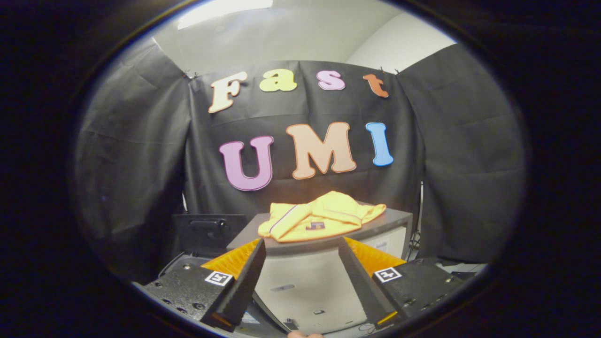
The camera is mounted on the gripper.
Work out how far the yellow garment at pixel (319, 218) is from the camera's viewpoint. Its depth is about 12.6 inches.
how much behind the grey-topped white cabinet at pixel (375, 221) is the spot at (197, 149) 17.2 inches more distance.
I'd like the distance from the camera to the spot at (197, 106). That's 28.4 inches.
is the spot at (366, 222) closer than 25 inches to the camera Yes
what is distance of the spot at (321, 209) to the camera 14.1 inches, roughly.
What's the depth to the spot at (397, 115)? The depth is 33.2 inches.
